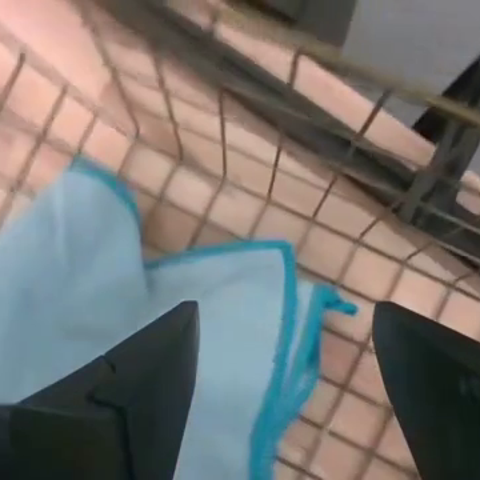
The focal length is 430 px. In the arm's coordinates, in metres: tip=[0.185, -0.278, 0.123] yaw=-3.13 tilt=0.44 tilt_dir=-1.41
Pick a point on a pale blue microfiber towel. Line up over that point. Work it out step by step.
Pale blue microfiber towel: pixel (59, 291)
Where the gripper would land: (283, 296)
Gap right in the picture ~ -0.114 m
Gap up in the picture ~ 0.002 m
Picture right, in the arm's axes = (cos(yaw), sin(yaw)) = (cos(-3.13), sin(-3.13)) = (-1.000, -0.012)
Picture up, in the arm's axes = (-sin(yaw), cos(yaw)) = (0.012, -1.000)
Move = gap right * picture right + gap up * picture up = -0.114 * (-1.000, -0.012) + 0.002 * (0.012, -1.000) = (0.114, -0.001) m
New position = tip + move = (0.185, -0.278) + (0.114, -0.001) = (0.299, -0.279) m
Length of the move = sqrt(0.114**2 + (-0.001)**2) = 0.114 m
Lined up already (within 0.02 m)? 0.114 >= 0.02, so no
